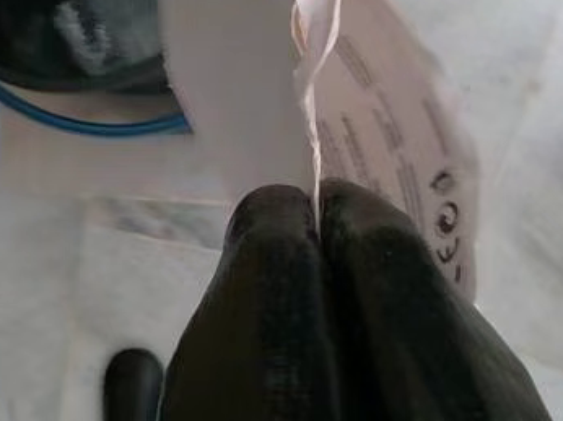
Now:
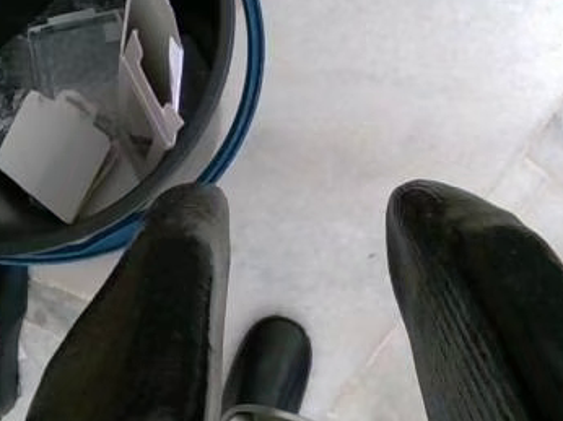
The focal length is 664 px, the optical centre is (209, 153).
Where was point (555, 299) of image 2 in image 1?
on the gripper
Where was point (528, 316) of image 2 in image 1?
on the gripper
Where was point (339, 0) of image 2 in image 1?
out of view
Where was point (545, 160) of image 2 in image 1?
out of view
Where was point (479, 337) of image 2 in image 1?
on the gripper
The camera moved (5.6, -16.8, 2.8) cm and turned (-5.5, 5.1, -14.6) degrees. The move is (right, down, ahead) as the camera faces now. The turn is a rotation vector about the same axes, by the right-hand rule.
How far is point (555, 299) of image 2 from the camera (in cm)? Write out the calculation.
Match in image 1: it moves with the camera, so can't triangulate
Estimated depth ≈ 6.3 cm
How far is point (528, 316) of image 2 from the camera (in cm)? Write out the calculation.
Match in image 1: it moves with the camera, so can't triangulate
Estimated depth ≈ 6.2 cm
